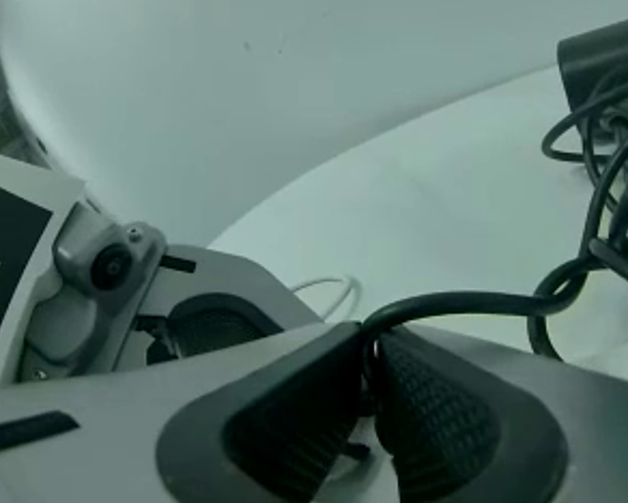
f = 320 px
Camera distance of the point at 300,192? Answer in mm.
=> Roughly 469 mm.
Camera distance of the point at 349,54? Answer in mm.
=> Roughly 366 mm.
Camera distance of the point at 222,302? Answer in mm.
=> Roughly 147 mm.
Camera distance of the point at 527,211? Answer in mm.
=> Roughly 185 mm.
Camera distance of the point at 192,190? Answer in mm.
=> Roughly 882 mm.
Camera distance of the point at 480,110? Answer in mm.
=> Roughly 290 mm.
